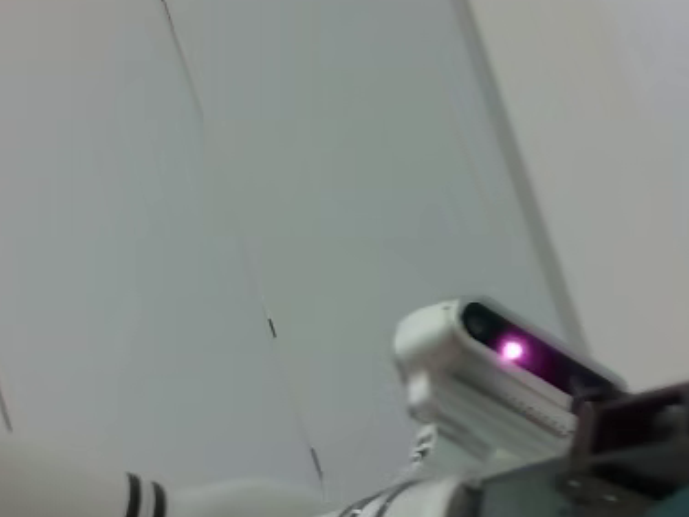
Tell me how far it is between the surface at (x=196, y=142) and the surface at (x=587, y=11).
Around 55.3 cm.
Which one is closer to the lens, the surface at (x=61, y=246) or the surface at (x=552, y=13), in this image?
The surface at (x=552, y=13) is closer to the camera.
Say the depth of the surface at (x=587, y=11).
Looks like 103.6 cm.
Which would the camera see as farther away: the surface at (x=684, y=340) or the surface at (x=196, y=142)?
Probably the surface at (x=196, y=142).
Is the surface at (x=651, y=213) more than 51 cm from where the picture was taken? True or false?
true
